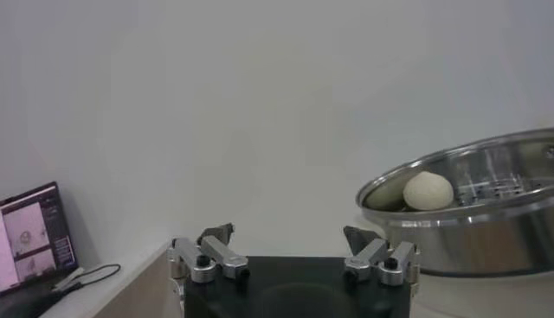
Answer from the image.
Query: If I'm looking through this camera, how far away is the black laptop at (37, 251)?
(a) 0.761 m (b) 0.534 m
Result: (a) 0.761 m
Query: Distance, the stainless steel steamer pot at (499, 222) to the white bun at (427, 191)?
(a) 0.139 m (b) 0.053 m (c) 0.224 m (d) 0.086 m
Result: (c) 0.224 m
